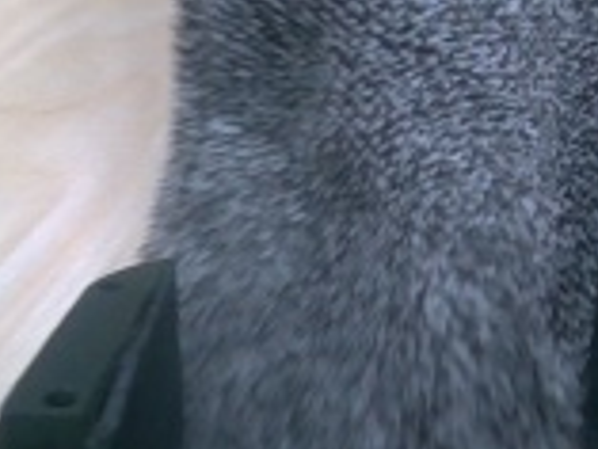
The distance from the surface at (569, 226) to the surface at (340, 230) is 3.6 cm.
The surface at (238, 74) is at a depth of 15.2 cm.
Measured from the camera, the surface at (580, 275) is 12.6 cm away.
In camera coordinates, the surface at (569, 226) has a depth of 13.1 cm.
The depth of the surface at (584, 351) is 11.9 cm.
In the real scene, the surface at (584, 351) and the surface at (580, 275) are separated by 1.3 cm, point to point.
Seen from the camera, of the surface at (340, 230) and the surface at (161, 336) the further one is the surface at (340, 230).
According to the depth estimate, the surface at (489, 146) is 13.7 cm from the camera.
